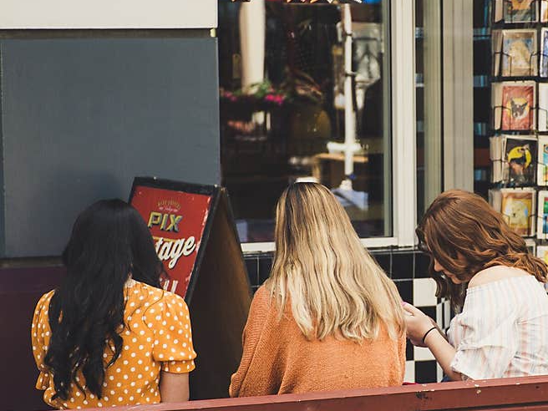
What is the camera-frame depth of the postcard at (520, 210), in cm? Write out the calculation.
Edges: (523, 189), (524, 237)
Real size across the view ~ 27.3 cm
Apparent size = sqrt((524 - 523)**2 + (237 - 189)**2) = 48 px
Focal length ~ 2250 px
Depth = focal length * real size / apparent size = 2250 * 27.3 / 48 = 1279.7 cm
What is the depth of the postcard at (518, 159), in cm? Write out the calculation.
Edges: (520, 138), (520, 186)
Real size across the view ~ 26.9 cm
Apparent size = 186 - 138 = 48 px
Depth = focal length * real size / apparent size = 2250 * 26.9 / 48 = 1260.9 cm
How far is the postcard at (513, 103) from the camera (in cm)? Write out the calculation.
Edges: (513, 81), (513, 132)
Real size across the view ~ 28.0 cm
Apparent size = 132 - 81 = 51 px
Depth = focal length * real size / apparent size = 2250 * 28.0 / 51 = 1235.3 cm
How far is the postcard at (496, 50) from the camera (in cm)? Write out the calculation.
Edges: (498, 29), (495, 77)
Real size across the view ~ 26.7 cm
Apparent size = sqrt((498 - 495)**2 + (77 - 29)**2) = 48 px
Depth = focal length * real size / apparent size = 2250 * 26.7 / 48 = 1251.6 cm
